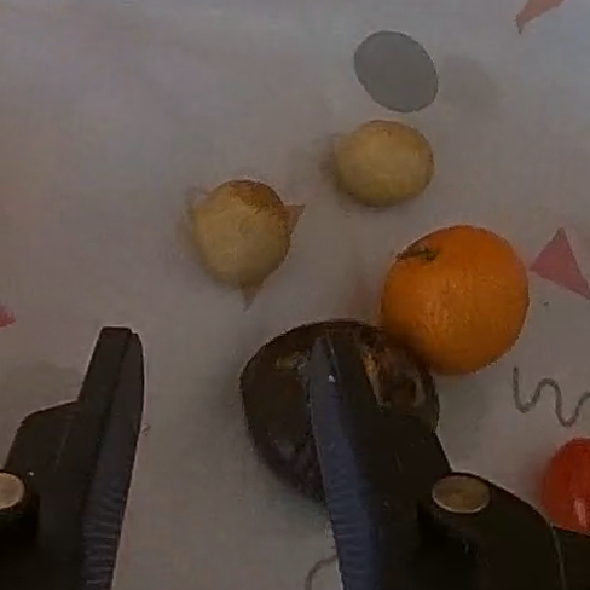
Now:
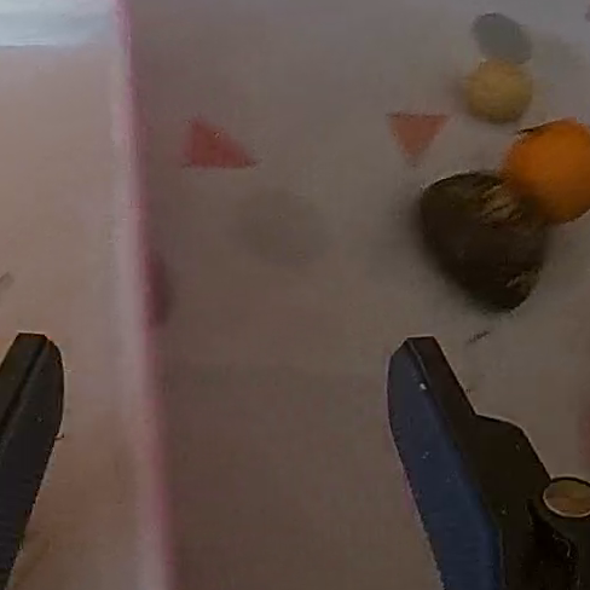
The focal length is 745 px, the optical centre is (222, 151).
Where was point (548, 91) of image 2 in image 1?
[456, 149]
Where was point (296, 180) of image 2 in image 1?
[70, 346]
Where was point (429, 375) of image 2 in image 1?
on the gripper
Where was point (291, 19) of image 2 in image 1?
[88, 74]
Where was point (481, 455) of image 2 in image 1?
on the gripper
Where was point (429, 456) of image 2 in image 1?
on the gripper
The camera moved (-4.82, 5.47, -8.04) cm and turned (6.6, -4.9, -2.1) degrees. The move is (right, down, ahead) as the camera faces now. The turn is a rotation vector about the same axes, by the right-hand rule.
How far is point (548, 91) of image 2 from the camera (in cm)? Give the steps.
Same point in image 1: (456, 149)
Lens distortion: too large to triangulate
Depth by eye ~ 30.7 cm
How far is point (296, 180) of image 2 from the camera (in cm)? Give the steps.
Same point in image 1: (70, 346)
Lens distortion: too large to triangulate
Depth by eye ~ 24.7 cm
